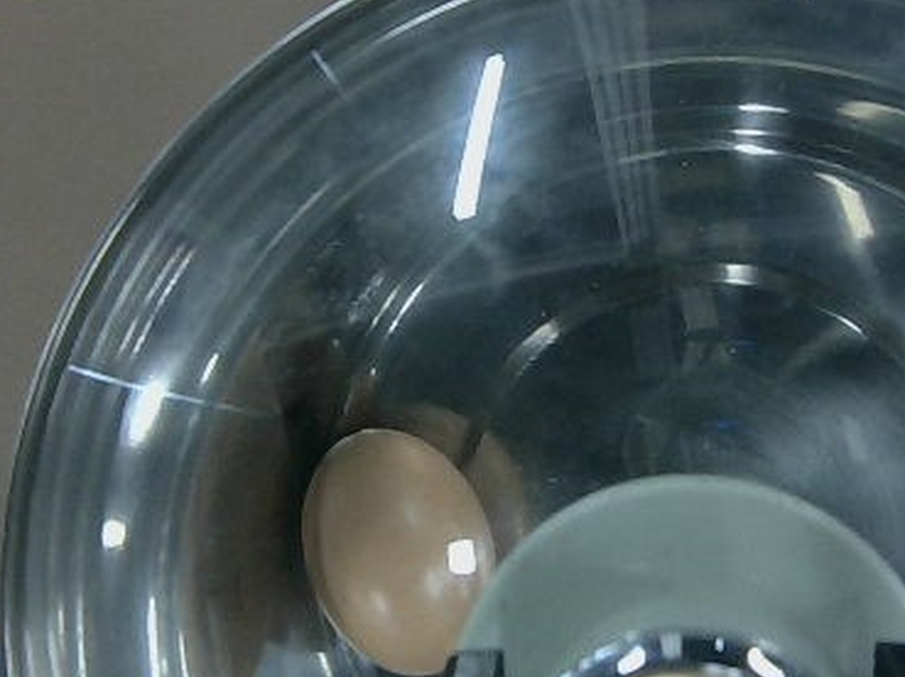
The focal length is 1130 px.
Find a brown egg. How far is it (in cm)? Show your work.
Pixel: (396, 535)
Edge pixels: (346, 637), (438, 453)
Span in the image = √((438 - 346)² + (637 - 453)²) = 206 px
Physical span ≈ 4.7 cm
Distance = focal length × physical span / span in the image = 1130 × 4.7 / 206 = 25.8 cm
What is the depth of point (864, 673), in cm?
15.3
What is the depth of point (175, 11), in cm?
33.7
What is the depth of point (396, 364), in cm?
26.5
